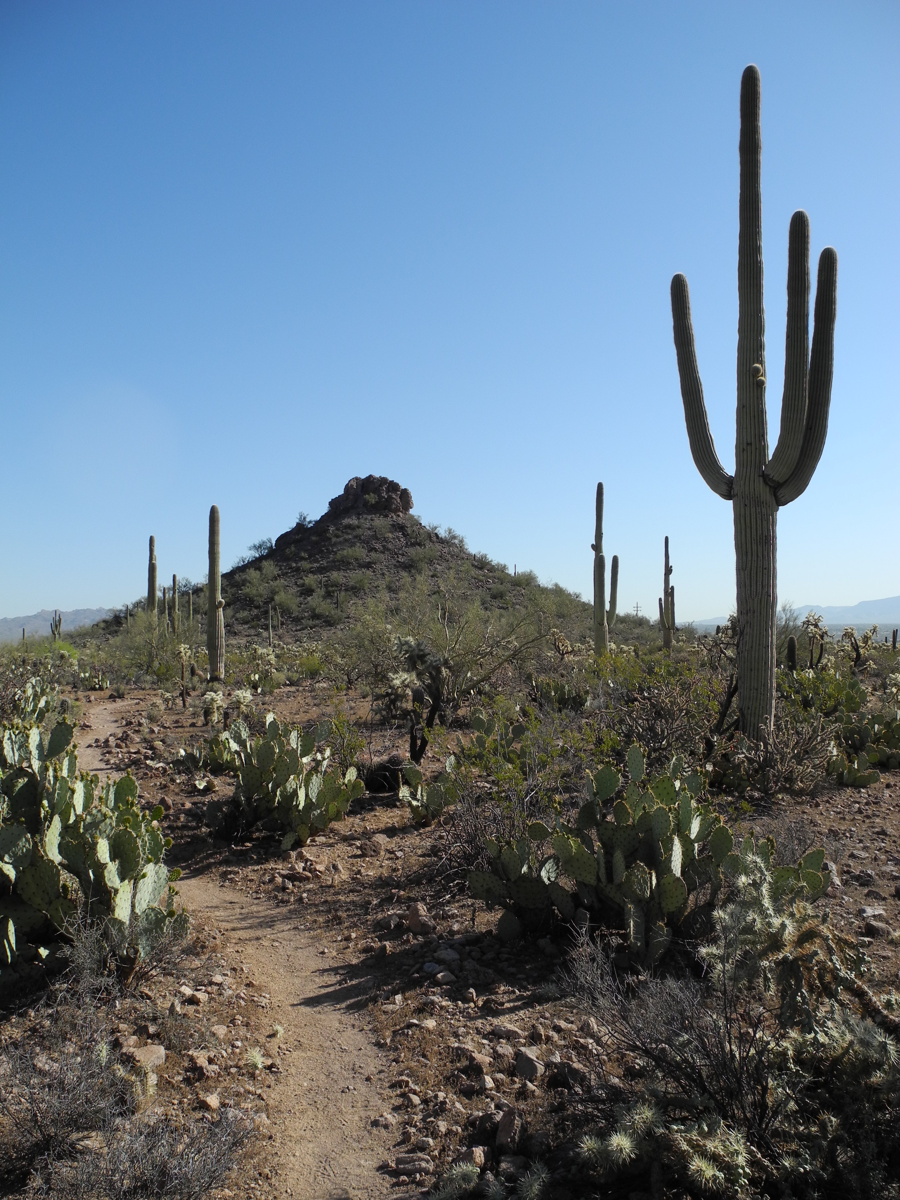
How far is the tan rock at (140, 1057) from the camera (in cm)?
366.0
